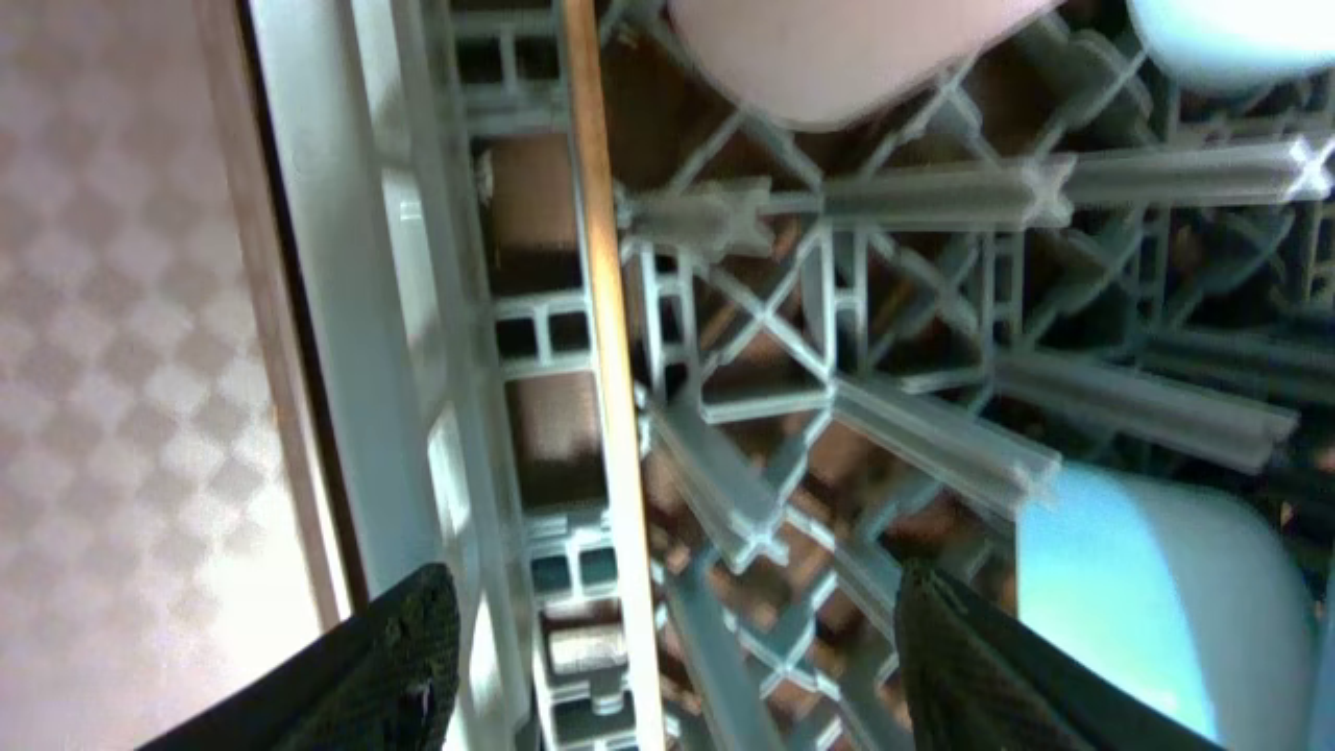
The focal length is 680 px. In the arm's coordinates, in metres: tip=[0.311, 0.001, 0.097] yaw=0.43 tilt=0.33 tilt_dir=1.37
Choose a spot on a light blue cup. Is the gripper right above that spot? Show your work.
Light blue cup: at (1164, 595)
Going straight down, the gripper lands at: (593, 438)
Gap right in the picture ~ 0.099 m
Gap up in the picture ~ -0.011 m
Picture right, in the arm's axes = (cos(yaw), sin(yaw)) = (cos(0.43), sin(0.43)) = (0.909, 0.417)
Picture up, in the arm's axes = (-sin(yaw), cos(yaw)) = (-0.417, 0.909)
Move = gap right * picture right + gap up * picture up = 0.099 * (0.909, 0.417) + (-0.011) * (-0.417, 0.909) = (0.095, 0.031) m
New position = tip + move = (0.311, 0.001) + (0.095, 0.031) = (0.406, 0.032) m
Distance to move = sqrt(0.095**2 + 0.031**2) = 0.100 m
Lined up (within 0.02 m)? 0.100 >= 0.02, so no
